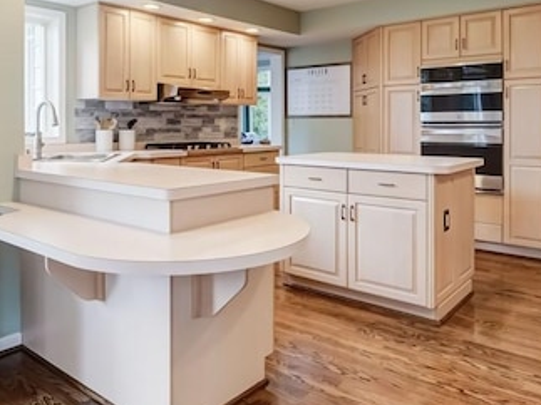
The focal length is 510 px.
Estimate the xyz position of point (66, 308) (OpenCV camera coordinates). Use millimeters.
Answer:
(-909, 464, 2245)

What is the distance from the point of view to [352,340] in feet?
9.20

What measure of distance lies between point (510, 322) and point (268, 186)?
1768 millimetres

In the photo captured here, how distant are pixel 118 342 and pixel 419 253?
1730 mm

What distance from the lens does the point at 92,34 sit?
12.9ft

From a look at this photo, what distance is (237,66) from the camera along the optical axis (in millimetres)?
5160

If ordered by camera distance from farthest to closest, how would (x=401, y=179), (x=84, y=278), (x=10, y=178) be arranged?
(x=401, y=179) → (x=10, y=178) → (x=84, y=278)

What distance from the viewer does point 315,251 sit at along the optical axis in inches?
134

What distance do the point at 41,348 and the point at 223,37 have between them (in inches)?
138

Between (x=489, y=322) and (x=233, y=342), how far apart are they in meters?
1.71

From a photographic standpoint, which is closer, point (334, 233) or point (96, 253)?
point (96, 253)

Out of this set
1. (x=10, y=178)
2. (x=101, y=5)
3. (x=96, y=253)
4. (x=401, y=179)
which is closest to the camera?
(x=96, y=253)

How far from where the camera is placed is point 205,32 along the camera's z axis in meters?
4.73

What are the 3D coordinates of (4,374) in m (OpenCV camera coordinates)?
(-1.22, 0.78, 2.33)

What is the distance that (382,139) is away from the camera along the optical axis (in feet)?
17.1

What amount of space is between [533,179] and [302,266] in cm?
225

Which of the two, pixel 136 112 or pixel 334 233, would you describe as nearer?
pixel 334 233

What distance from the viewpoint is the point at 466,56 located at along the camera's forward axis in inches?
178

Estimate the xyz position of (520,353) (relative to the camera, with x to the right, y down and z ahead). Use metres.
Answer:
(1.21, 0.72, 2.71)

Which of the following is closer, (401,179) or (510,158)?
(401,179)

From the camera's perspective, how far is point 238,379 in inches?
84.6

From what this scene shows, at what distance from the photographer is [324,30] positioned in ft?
17.2

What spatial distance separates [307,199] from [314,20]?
107 inches
